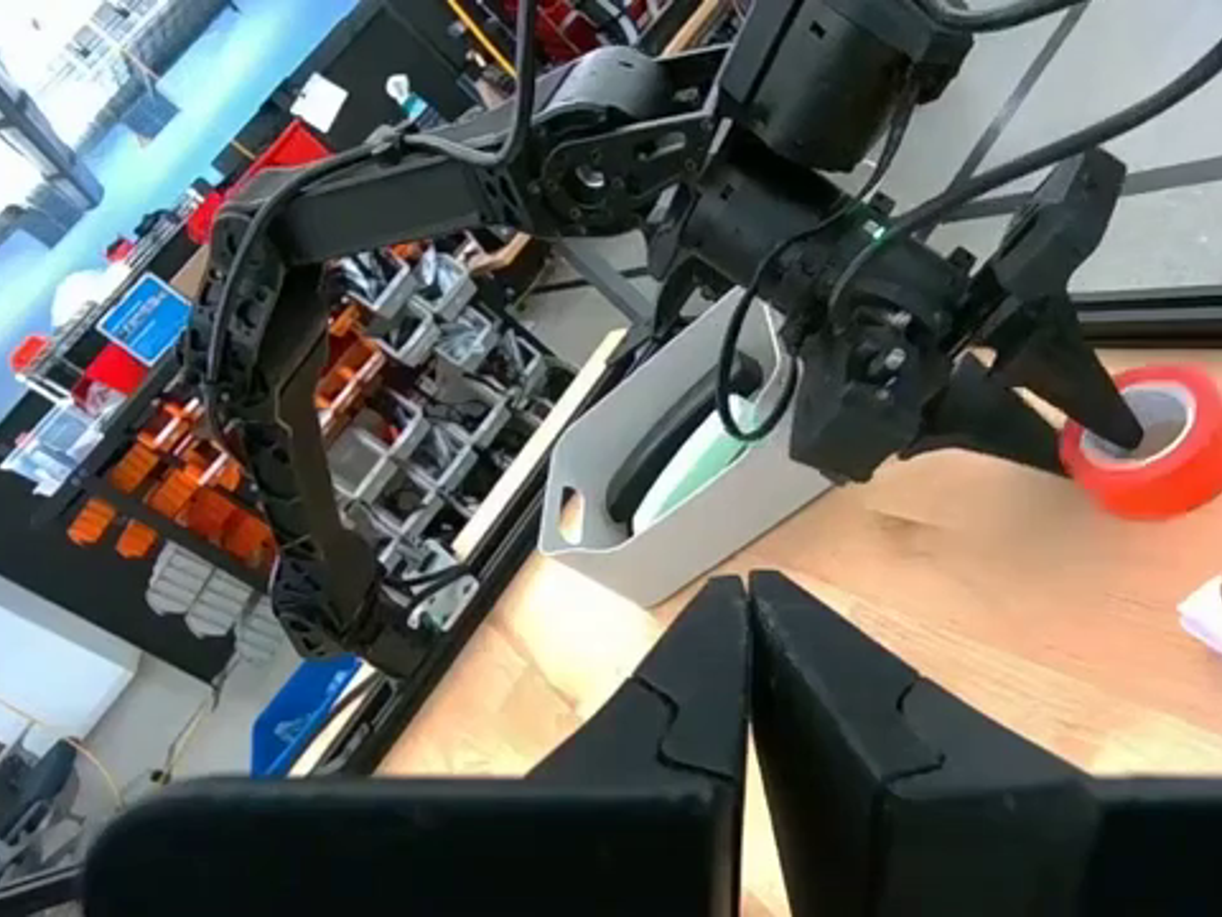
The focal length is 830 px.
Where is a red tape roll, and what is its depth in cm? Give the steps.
Position in the image: (1162, 480)
Edge pixels: (1099, 503), (1216, 386)
Size in pixels = sqrt((1216 - 1099)^2 + (503 - 386)^2) = 165 px
True size: about 6.2 cm
Depth = focal length * true size / size in pixels = 830 * 6.2 / 165 = 31.2 cm
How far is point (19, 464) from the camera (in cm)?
245.7
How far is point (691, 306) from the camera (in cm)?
77.4
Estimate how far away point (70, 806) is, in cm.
433.4
